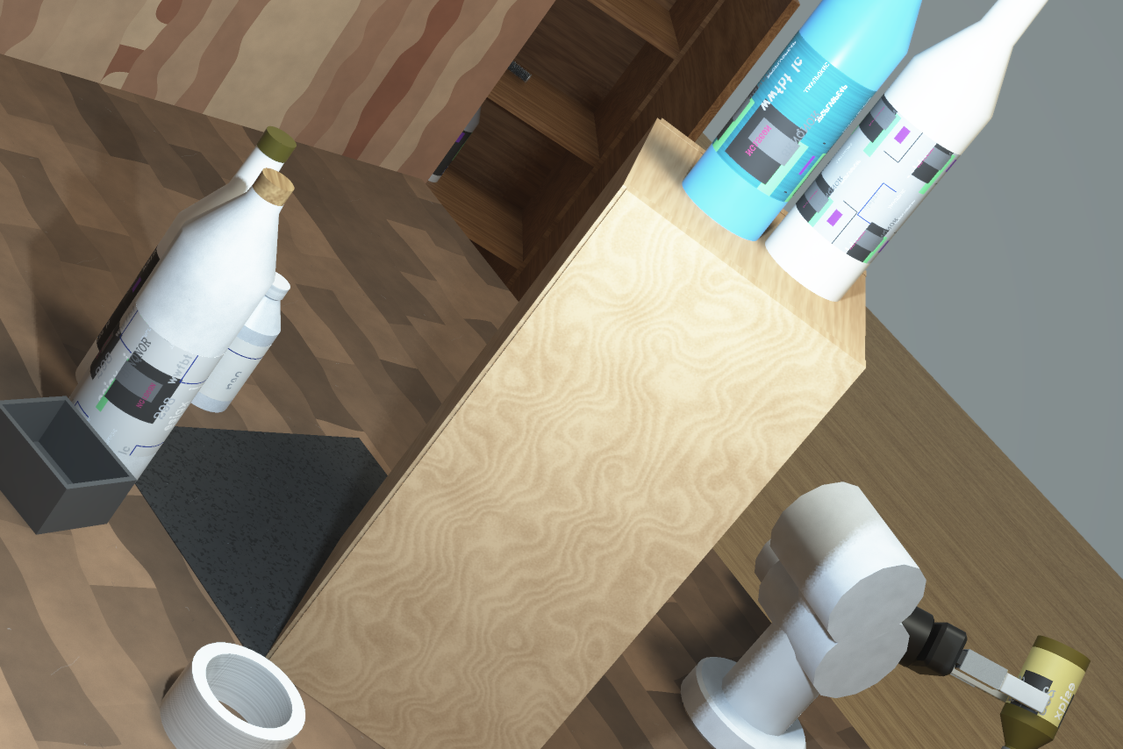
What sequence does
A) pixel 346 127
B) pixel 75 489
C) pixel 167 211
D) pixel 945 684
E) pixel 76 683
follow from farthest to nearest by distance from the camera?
pixel 945 684 > pixel 346 127 > pixel 167 211 > pixel 75 489 > pixel 76 683

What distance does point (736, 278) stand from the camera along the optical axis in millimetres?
1401

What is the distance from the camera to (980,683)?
2.258m

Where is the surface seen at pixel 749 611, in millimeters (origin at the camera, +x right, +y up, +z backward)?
(223, -281, -2247)

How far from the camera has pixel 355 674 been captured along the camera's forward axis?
1.562m

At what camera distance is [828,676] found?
6.191 feet

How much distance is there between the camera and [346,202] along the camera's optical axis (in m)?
2.486

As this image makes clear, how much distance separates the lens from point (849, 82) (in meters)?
1.426

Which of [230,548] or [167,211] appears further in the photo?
[167,211]

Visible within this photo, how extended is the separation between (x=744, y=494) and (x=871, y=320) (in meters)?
5.203

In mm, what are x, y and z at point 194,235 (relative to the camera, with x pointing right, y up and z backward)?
(-299, 113, -1544)

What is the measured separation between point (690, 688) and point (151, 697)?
26.77 inches

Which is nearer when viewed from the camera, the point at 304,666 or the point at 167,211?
the point at 304,666

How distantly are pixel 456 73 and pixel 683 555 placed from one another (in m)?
1.289

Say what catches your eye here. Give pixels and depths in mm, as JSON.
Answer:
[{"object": "bottle", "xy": [182, 322], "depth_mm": 1556}]

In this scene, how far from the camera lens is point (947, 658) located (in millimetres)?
2164

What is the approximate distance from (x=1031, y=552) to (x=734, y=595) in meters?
3.543

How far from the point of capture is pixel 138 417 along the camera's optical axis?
1595 mm
